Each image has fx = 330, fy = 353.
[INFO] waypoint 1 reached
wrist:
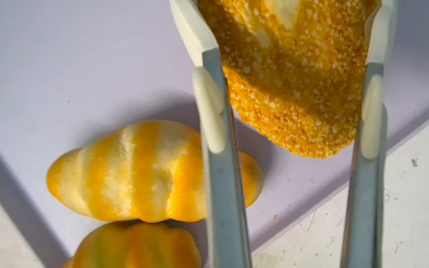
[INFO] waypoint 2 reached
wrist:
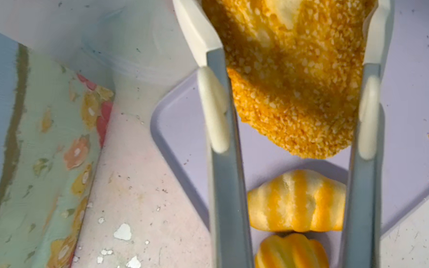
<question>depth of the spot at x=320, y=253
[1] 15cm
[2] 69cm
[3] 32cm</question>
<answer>3</answer>
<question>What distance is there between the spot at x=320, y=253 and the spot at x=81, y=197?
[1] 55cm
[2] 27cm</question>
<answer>2</answer>
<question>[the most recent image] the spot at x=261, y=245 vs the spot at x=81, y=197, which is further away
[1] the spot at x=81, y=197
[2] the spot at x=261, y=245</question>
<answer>1</answer>
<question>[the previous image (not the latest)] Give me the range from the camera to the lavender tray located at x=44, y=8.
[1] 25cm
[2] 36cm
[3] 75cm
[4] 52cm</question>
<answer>1</answer>
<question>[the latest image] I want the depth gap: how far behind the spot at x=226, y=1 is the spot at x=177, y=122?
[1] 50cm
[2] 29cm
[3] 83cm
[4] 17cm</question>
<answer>2</answer>
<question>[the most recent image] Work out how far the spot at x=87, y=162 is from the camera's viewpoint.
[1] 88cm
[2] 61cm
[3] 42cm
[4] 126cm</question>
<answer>3</answer>
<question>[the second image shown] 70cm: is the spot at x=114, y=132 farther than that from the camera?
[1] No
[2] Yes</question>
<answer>1</answer>
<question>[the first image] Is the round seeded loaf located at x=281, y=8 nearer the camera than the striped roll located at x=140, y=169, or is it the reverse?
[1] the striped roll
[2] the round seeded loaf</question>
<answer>2</answer>
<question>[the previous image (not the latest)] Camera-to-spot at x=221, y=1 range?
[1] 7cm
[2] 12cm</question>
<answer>2</answer>
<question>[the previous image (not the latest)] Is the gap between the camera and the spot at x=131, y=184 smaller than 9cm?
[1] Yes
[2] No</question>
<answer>2</answer>
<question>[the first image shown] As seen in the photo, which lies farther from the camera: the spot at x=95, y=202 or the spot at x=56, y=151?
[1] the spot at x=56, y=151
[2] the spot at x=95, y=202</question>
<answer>1</answer>
